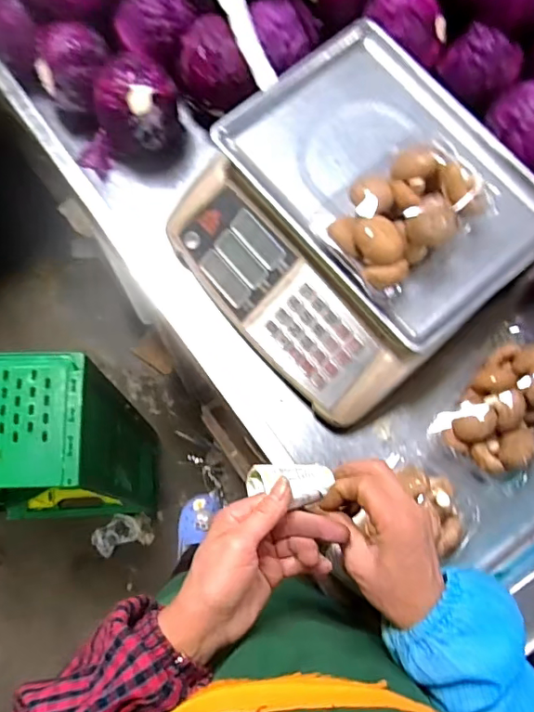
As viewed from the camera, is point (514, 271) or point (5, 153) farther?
point (5, 153)

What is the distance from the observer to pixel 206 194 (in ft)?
2.237

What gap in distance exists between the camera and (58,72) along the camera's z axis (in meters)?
0.745

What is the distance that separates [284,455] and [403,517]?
0.874ft

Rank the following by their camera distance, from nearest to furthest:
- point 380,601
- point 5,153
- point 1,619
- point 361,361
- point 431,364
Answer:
point 380,601
point 361,361
point 431,364
point 1,619
point 5,153

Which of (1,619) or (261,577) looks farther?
(1,619)

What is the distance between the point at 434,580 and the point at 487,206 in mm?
392

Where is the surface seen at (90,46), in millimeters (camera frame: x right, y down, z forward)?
(-218, -374, 740)

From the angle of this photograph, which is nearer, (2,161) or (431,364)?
(431,364)

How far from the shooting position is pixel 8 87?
77.8 cm

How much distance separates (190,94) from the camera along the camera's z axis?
2.546 feet

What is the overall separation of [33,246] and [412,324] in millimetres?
1296

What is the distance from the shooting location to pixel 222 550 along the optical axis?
1.178 ft

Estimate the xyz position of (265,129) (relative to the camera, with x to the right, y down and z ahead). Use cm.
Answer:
(-0.1, -25.5, 67.2)

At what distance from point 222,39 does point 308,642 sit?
2.295 ft

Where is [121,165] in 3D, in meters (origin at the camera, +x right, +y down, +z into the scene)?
(-0.198, -0.251, 0.786)

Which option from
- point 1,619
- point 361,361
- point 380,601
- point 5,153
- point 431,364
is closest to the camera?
point 380,601

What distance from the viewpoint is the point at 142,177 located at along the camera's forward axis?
781 mm

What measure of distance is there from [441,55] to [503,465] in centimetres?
54.5

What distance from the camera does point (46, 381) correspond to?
2.788ft

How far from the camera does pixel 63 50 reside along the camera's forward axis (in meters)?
0.721

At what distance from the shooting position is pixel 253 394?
2.136 ft

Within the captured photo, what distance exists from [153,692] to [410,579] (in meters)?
0.190
